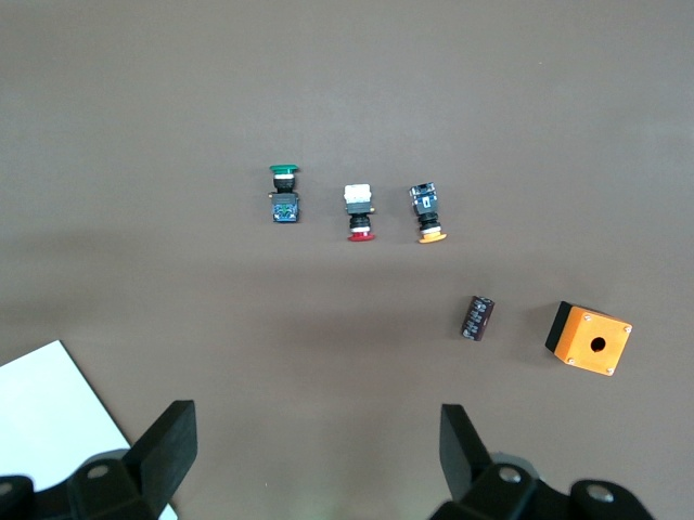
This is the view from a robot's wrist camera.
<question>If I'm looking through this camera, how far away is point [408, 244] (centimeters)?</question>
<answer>61.5 centimetres</answer>
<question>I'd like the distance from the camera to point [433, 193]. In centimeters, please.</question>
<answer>57.4 centimetres</answer>
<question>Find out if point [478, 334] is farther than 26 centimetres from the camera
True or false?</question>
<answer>true</answer>
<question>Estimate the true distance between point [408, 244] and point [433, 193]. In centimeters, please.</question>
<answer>8.4 centimetres</answer>
